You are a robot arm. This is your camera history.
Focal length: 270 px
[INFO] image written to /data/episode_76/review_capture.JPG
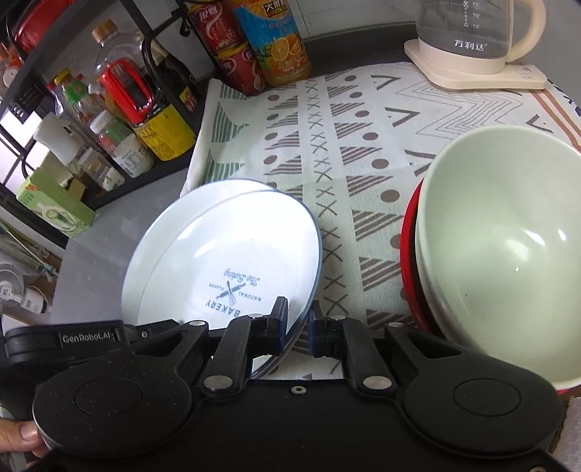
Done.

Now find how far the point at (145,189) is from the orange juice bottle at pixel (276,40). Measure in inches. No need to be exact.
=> 12 inches
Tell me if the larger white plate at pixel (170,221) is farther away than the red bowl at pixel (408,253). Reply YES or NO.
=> YES
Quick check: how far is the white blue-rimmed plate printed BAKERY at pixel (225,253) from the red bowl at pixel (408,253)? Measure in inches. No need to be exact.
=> 6 inches
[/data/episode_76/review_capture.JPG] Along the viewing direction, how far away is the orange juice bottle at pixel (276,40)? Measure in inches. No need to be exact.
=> 12 inches
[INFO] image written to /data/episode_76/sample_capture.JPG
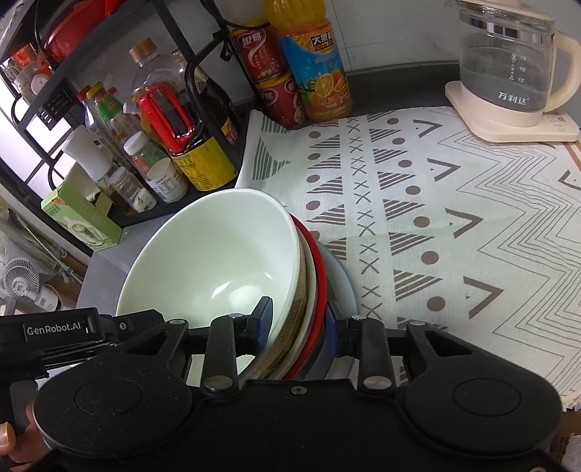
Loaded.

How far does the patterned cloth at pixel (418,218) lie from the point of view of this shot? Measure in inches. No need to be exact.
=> 11 inches
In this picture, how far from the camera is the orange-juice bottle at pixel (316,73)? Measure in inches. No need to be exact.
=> 13 inches
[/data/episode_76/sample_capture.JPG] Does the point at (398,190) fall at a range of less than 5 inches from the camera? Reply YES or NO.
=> NO
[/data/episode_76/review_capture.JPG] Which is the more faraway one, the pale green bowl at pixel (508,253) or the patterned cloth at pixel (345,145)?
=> The patterned cloth
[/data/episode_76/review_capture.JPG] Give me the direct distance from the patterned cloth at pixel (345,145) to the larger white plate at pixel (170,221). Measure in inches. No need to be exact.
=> 8 inches
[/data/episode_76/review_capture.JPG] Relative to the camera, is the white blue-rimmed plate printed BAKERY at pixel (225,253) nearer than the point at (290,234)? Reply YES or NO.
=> NO
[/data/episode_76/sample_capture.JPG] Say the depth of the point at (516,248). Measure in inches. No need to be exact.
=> 8 inches
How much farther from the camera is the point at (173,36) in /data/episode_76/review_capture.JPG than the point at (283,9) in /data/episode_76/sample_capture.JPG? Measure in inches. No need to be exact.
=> 3 inches
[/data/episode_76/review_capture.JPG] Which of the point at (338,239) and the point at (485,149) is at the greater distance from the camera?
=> The point at (338,239)
